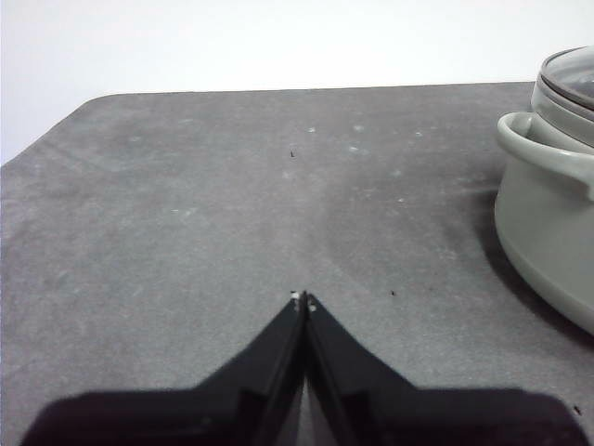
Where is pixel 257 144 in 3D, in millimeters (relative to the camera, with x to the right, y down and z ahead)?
(-61, -104, 551)

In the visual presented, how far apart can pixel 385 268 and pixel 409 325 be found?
0.201 ft

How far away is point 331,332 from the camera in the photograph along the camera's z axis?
10.3cm

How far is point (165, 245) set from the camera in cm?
36.7

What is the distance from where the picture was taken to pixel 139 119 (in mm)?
645

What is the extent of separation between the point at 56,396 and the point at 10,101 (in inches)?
27.36

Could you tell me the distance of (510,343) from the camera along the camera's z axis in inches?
10.61

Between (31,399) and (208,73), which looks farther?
(208,73)

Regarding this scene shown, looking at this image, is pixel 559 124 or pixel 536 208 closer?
pixel 559 124

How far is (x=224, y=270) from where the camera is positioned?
33.7 centimetres

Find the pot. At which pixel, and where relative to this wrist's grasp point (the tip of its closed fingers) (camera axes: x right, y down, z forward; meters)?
(548, 214), offset (0.148, -0.033, 0.124)

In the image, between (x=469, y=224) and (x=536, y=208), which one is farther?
(x=469, y=224)

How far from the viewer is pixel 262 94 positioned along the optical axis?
2.411 feet

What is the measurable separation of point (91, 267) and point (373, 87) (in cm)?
57.1

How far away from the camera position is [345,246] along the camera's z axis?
36.1 centimetres

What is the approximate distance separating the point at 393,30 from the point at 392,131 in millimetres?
243

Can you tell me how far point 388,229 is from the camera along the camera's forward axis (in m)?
0.38

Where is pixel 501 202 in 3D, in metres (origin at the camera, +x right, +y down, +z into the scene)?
(0.149, -0.016, 0.318)
